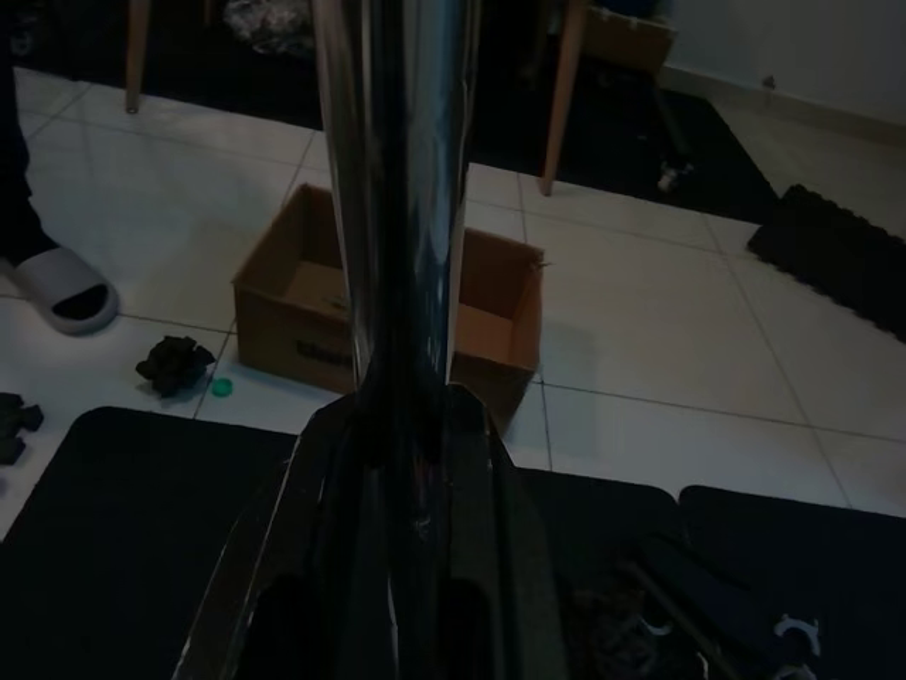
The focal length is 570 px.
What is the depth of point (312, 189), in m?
0.93
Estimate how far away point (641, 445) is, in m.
0.92
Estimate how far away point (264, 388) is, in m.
0.84
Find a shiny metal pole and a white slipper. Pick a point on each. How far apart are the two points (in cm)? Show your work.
Shiny metal pole: pixel (391, 135), depth: about 6.9 cm
White slipper: pixel (51, 276), depth: about 82.8 cm
Difference across the image: about 58.7 cm
Depth difference = 82.8 - 6.9 = 75.9 cm
Total distance = sqrt(difference across the image^2 + depth difference^2) = sqrt(58.7^2 + 75.9^2) = 96.0 cm
